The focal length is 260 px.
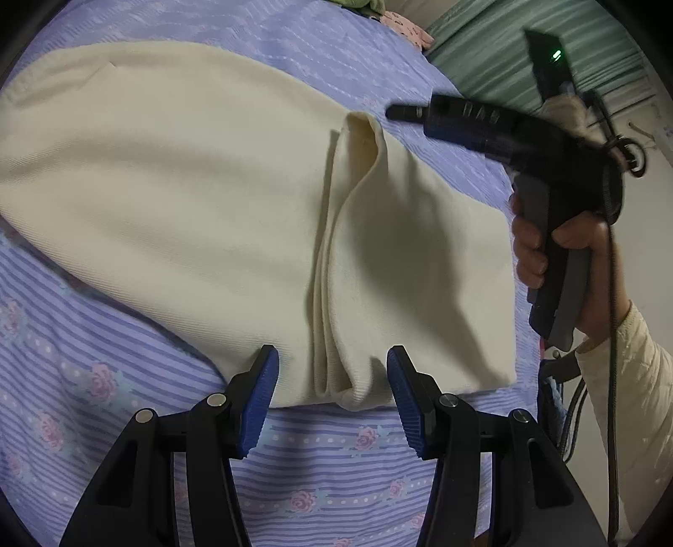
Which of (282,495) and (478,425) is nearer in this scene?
(478,425)

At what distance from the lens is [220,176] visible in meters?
0.134

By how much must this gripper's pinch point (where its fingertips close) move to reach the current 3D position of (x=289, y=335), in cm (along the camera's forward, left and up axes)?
(0.6, 2.4, 0.8)

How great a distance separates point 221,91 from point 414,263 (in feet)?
0.682

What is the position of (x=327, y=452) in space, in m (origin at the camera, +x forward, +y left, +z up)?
(0.143, 0.004, -0.107)

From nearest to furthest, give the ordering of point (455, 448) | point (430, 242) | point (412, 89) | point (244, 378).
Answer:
1. point (455, 448)
2. point (244, 378)
3. point (430, 242)
4. point (412, 89)

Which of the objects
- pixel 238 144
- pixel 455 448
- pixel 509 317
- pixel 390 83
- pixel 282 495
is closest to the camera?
pixel 455 448

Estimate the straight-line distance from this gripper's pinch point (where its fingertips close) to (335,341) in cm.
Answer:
0.6

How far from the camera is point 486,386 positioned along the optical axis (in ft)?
0.718

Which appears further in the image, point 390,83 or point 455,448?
point 390,83

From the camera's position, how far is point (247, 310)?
126mm

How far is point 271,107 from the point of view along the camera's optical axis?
0.563 feet

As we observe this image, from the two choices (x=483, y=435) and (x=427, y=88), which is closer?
(x=483, y=435)

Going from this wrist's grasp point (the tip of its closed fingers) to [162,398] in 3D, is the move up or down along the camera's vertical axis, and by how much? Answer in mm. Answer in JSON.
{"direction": "down", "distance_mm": 23}

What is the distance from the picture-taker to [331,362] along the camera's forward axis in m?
0.133

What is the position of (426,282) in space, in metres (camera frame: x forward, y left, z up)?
(0.203, -0.076, 0.002)

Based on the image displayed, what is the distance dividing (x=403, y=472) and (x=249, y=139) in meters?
0.281

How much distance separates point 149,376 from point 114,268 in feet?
0.186

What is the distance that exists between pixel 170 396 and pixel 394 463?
168 millimetres

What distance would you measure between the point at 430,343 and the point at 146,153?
0.239m

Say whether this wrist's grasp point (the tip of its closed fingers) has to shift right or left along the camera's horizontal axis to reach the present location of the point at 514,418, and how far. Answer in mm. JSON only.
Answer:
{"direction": "right", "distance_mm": 59}

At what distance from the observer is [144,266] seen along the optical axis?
0.336 ft

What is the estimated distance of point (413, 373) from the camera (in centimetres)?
9.7

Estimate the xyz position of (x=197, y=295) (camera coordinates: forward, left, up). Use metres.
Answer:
(0.115, 0.067, -0.005)

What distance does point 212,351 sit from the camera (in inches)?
4.62

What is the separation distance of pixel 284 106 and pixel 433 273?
0.192 metres

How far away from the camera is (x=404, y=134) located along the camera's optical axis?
29.2cm
